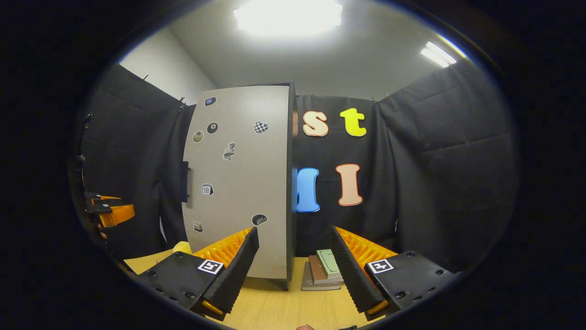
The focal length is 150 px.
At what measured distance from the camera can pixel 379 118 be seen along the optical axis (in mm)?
974

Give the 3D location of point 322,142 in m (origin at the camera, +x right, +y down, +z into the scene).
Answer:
(0.194, -0.200, 0.970)

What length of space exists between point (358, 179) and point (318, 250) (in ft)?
1.993

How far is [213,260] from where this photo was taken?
70mm

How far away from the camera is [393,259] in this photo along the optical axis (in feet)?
0.199

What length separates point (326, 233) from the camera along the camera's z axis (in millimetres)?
856

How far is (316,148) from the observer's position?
0.958 m

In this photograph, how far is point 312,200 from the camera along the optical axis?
879mm

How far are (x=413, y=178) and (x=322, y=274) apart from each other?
0.768 metres

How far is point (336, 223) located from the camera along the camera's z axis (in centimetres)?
86.1

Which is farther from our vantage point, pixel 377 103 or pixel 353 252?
pixel 377 103

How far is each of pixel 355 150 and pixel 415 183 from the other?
489 millimetres

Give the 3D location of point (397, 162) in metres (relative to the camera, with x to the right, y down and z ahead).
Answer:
(0.689, -0.046, 0.793)

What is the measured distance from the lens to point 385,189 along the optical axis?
2.718 ft

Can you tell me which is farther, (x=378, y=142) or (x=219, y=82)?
(x=219, y=82)

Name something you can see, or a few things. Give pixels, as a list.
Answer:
- cabinet [242,183]

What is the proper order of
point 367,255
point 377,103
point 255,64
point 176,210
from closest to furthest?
1. point 367,255
2. point 176,210
3. point 377,103
4. point 255,64

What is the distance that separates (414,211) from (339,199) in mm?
504
